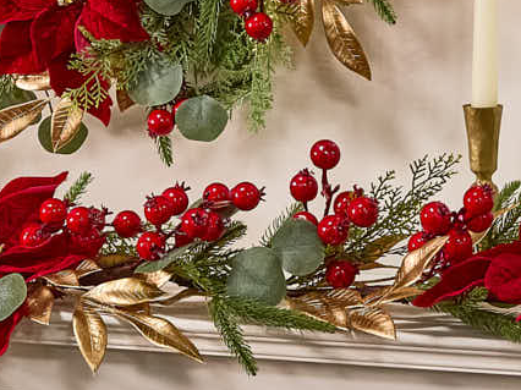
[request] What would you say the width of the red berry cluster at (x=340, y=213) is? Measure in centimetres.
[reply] 7.8
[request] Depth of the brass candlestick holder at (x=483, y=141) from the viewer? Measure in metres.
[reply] 1.486
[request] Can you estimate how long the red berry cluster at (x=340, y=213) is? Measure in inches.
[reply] 5.4
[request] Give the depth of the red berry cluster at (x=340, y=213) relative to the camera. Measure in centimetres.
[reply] 149.5
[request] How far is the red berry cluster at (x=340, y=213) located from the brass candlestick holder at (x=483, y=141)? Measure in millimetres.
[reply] 147
